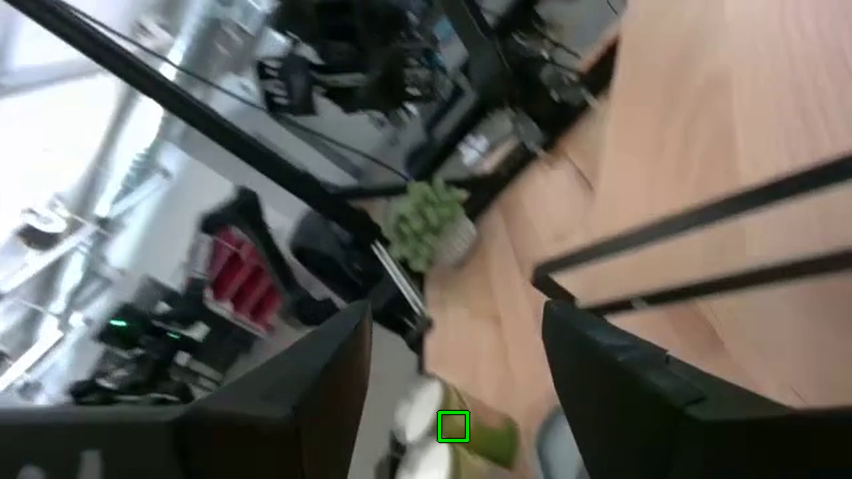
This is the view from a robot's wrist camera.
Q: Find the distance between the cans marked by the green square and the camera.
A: 367 mm
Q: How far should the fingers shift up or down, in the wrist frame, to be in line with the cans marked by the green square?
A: down by 220 mm
